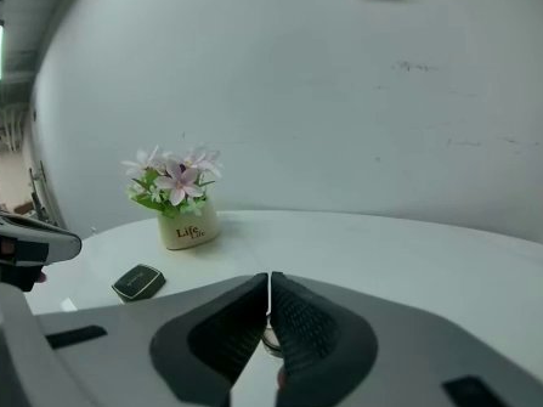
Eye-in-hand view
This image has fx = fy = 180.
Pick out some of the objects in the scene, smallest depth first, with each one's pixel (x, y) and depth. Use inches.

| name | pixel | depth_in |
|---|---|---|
| pink artificial flower | [143, 160] | 10.3 |
| pink artificial flower | [181, 184] | 10.4 |
| pink artificial flower | [199, 158] | 11.5 |
| flower pot | [186, 230] | 12.3 |

